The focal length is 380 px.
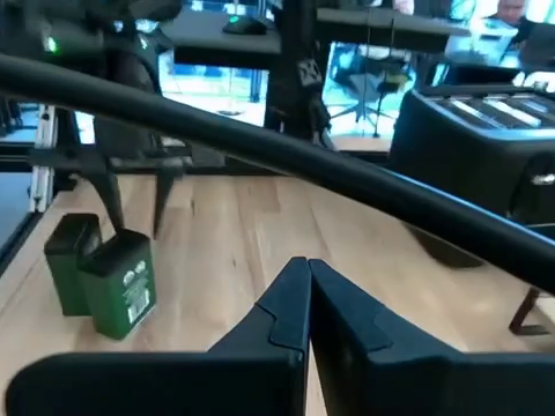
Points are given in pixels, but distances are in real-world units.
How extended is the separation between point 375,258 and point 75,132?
474mm

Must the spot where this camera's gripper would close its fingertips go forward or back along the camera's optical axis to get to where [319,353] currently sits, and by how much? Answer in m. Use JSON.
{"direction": "back", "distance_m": 0.021}

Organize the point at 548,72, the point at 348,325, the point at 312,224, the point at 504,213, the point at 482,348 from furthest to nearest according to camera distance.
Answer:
the point at 548,72, the point at 312,224, the point at 504,213, the point at 482,348, the point at 348,325

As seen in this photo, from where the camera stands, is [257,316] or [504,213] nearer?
[257,316]

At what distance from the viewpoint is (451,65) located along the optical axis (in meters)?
2.071

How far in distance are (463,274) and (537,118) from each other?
22.0cm

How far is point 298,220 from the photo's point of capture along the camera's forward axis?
1.732ft

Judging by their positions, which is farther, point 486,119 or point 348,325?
point 486,119

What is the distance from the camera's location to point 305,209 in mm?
553

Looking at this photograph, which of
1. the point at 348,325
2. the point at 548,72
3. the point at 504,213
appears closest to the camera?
the point at 348,325

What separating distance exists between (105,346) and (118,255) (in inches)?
3.48

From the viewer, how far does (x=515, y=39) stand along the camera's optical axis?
2.374 metres

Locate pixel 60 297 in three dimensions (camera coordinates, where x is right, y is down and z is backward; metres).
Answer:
(-0.199, 0.082, -0.337)

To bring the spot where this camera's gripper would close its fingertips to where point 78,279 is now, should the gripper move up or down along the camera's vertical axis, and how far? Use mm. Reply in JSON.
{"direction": "down", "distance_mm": 43}

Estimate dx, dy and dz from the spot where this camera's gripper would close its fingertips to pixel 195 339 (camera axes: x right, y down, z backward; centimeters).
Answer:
(-8.4, 10.2, -23.6)

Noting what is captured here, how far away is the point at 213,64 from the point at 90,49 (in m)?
0.642

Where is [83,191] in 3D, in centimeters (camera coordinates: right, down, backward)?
(-28.8, -2.5, -55.0)

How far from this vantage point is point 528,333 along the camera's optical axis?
384 mm

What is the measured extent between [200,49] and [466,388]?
983mm

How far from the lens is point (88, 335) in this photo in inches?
13.27

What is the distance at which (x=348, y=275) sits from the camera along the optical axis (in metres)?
0.439

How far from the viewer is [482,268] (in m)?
0.471

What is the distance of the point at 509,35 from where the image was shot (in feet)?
6.640

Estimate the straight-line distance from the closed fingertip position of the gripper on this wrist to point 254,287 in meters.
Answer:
0.309

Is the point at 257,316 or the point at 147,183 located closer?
the point at 257,316

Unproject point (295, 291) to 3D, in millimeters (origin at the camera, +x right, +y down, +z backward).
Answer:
(4, 18, -82)

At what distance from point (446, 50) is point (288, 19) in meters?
0.662
